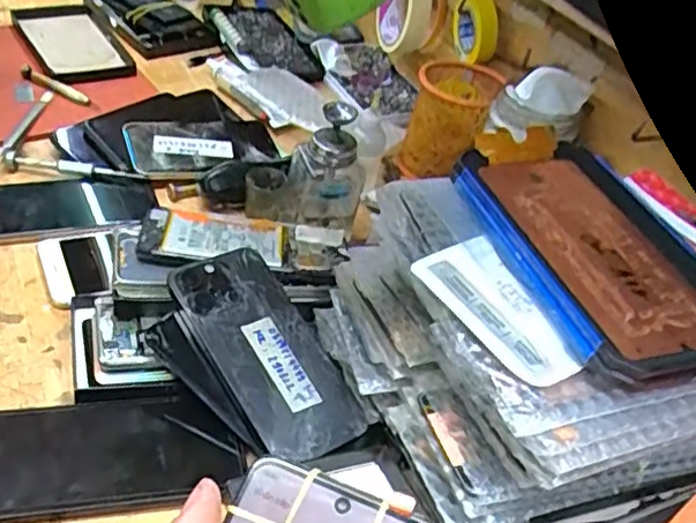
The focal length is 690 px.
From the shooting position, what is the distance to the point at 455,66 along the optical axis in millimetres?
684

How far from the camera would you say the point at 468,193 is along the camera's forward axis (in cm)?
41.2

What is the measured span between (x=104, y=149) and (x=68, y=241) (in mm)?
125

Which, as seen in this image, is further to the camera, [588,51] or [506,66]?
[506,66]

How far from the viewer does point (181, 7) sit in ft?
2.679

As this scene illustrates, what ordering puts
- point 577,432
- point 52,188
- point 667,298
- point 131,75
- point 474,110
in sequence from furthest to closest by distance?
point 131,75, point 474,110, point 52,188, point 667,298, point 577,432

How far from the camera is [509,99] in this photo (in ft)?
1.946

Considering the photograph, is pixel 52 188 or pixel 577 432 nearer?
pixel 577 432

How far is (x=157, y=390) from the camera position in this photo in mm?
441

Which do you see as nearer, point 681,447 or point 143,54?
point 681,447

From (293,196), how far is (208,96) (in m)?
0.197

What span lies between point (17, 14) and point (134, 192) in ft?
1.081

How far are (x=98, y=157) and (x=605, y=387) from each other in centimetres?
47.4

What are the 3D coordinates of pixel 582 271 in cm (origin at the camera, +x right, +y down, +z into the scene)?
(11.9, 0.6, 37.5)

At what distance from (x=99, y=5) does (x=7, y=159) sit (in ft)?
1.112

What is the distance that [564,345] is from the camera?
0.352 m

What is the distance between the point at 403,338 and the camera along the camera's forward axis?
0.414 m

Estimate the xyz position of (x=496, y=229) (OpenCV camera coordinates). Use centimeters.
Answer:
(8.1, -1.7, 39.9)

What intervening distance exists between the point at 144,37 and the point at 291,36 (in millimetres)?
173

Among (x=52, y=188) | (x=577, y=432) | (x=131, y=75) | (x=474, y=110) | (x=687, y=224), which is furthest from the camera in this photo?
(x=131, y=75)

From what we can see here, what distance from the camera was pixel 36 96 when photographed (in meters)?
0.665

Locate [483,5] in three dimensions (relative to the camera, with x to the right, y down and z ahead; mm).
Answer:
(117, -227, 655)

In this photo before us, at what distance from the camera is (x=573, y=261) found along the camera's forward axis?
381 millimetres
